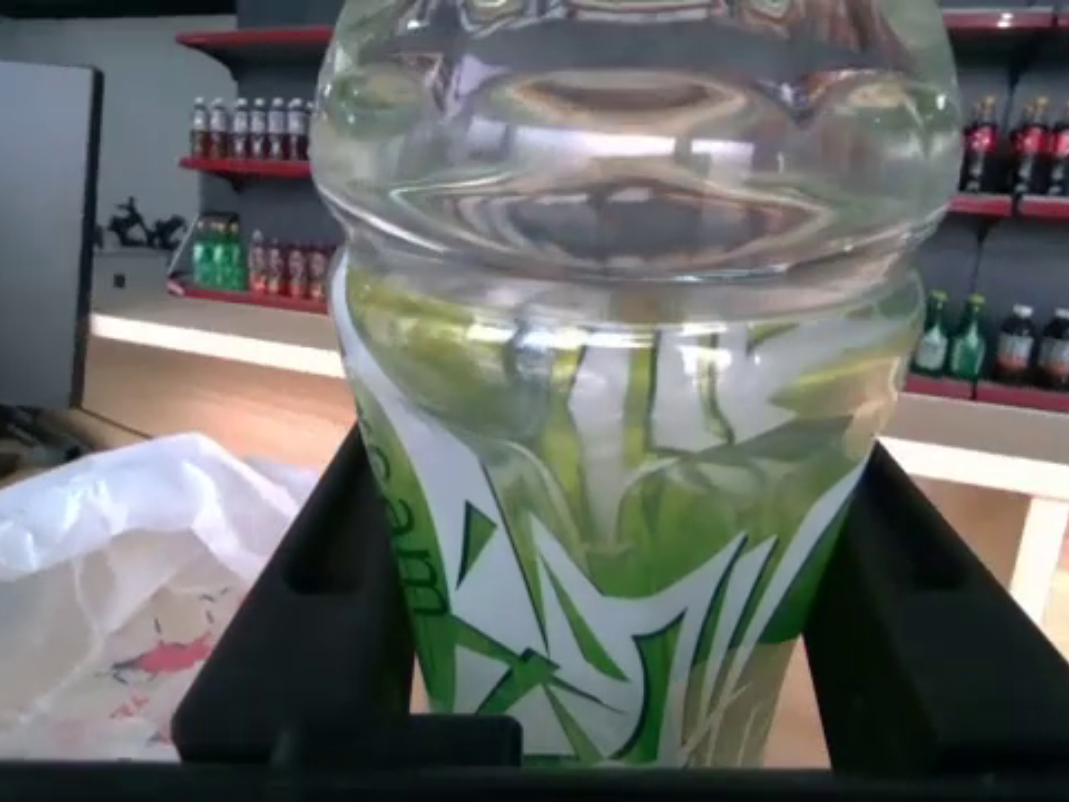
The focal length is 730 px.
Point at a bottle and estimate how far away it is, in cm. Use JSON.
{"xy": [1018, 330], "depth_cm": 161.5}
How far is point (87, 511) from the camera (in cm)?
39.2
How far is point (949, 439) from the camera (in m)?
0.406
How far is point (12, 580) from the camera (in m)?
0.371
